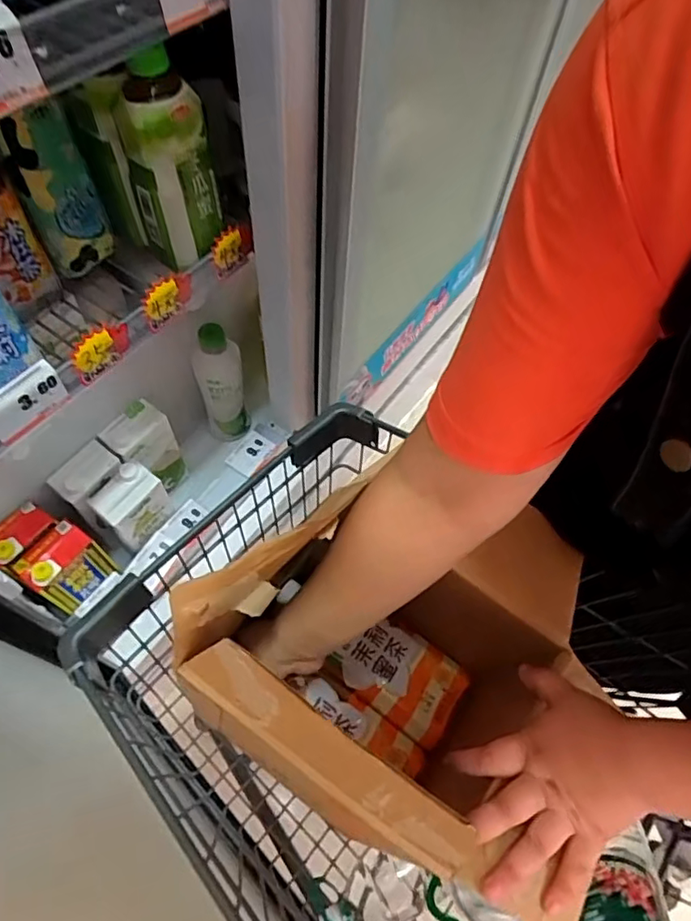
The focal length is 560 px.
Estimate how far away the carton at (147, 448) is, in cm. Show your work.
Opposite edges: (117, 418), (184, 477)
True size ≈ 14.2 cm
Size in pixels = √((184 - 117)² + (477 - 418)²) = 89 px
Distance = focal length × true size / size in pixels = 560 × 14.2 / 89 = 89.3 cm
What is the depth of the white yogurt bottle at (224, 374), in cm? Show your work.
Opposite edges: (211, 322), (228, 440)
True size ≈ 20.1 cm
Size in pixels = √((228 - 211)² + (440 - 322)²) = 119 px
Distance = focal length × true size / size in pixels = 560 × 20.1 / 119 = 94.6 cm
